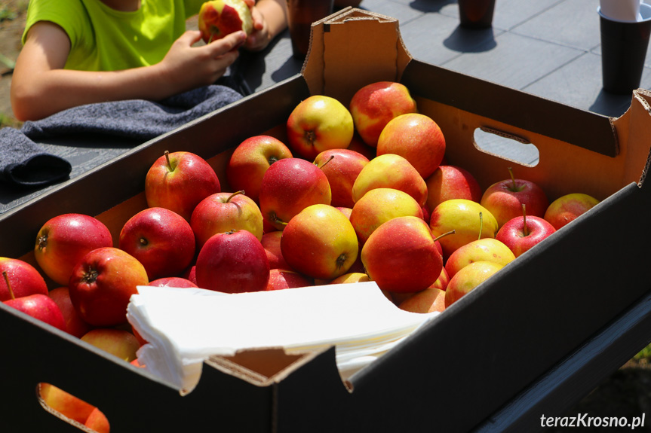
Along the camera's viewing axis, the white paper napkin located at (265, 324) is 810 mm out.
